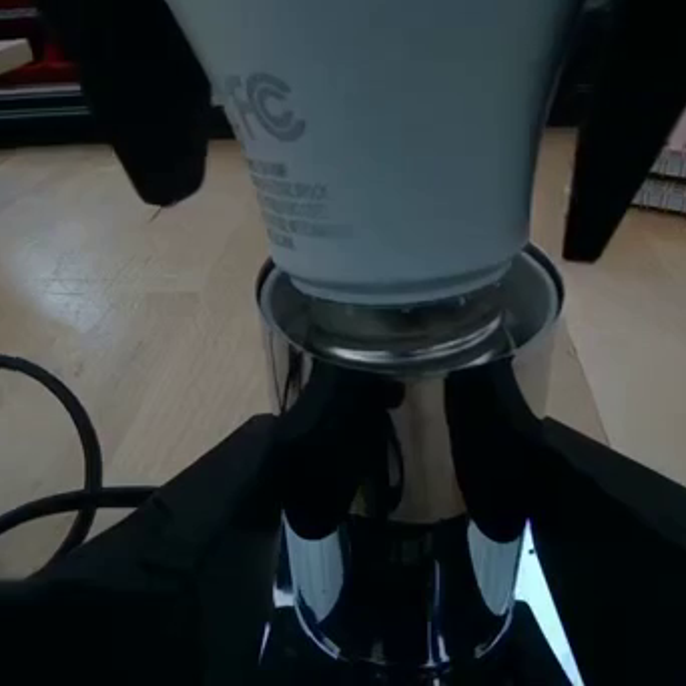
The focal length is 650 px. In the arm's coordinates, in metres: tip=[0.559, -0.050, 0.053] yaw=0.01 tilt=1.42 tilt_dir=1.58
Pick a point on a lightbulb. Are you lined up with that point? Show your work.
Lightbulb: pixel (368, 133)
Where the gripper would land if lowered straight down: (402, 602)
Gap right in the image ≈ -0.005 m
Gap up in the image ≈ -0.019 m (measured in the arm's xy plane; from this camera angle, the point appears above the landing spot)
Image right, in the arm's axes = (cos(yaw), sin(yaw)) = (cos(0.01), sin(0.01)) = (1.000, 0.010)
Image up, in the arm's axes = (-sin(yaw), cos(yaw)) = (-0.010, 1.000)
Move = gap right × image right + gap up × image up = -0.005 × (1.000, 0.010) + (-0.019) × (-0.010, 1.000) = (-0.005, -0.019) m
Goal = tip + move = (0.559, -0.050) + (-0.005, -0.019) = (0.554, -0.069) m
Distance to move = √((-0.005)² + (-0.019)²) = 0.01965 m
Lined up (within 0.02 m)? 0.01965 < 0.02, so yes
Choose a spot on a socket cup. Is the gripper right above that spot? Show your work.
Socket cup: pixel (408, 436)
Where the gripper would land if lowered straight down: (402, 602)
Gap right in the image ≈ -0.001 m
Gap up in the image ≈ -0.018 m (measured in the arm's xy plane; from this camera angle, the point appears above the landing spot)
Image right, in the arm's axes = (cos(yaw), sin(yaw)) = (cos(0.01), sin(0.01)) = (1.000, 0.010)
Image up, in the arm's axes = (-sin(yaw), cos(yaw)) = (-0.010, 1.000)
Move = gap right × image right + gap up × image up = -0.001 × (1.000, 0.010) + (-0.018) × (-0.010, 1.000) = (-0.001, -0.018) m
Goal = tip + move = (0.559, -0.050) + (-0.001, -0.018) = (0.558, -0.068) m
Distance to move = √((-0.001)² + (-0.018)²) = 0.018 m
Lined up (within 0.02 m)? 0.018 < 0.02, so yes
